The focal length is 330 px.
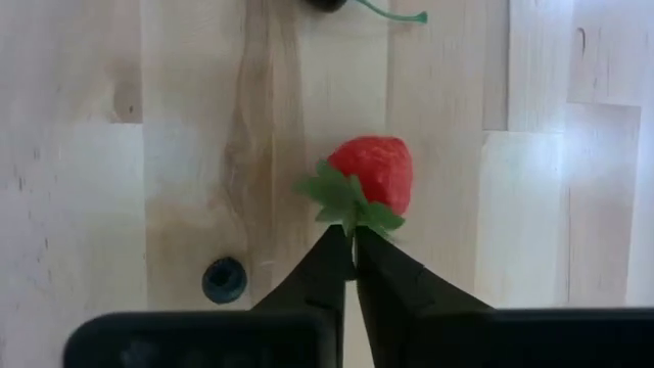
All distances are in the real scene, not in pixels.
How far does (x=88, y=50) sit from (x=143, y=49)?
0.055ft

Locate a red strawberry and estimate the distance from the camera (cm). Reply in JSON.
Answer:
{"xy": [374, 170], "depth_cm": 11.8}

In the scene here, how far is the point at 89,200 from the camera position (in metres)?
0.112

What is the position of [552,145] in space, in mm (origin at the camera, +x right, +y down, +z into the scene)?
(107, -18, 155)

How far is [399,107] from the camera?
133mm

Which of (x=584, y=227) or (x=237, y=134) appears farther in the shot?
(x=584, y=227)

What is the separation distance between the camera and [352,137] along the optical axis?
0.426ft

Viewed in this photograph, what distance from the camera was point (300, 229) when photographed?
0.128m

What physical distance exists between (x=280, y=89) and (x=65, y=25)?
0.071 metres

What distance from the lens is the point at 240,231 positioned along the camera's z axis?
0.123 metres

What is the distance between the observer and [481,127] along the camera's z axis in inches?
5.67

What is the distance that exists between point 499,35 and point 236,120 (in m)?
0.119

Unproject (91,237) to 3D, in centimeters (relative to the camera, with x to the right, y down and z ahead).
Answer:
(-8.0, 1.8, 11.2)

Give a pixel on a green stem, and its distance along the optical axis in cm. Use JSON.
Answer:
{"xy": [421, 17], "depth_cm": 13.3}

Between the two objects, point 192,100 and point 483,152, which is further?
point 483,152

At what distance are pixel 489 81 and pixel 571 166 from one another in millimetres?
60

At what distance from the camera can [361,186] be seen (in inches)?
4.64

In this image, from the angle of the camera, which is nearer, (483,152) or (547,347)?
(547,347)

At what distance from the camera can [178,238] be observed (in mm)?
119
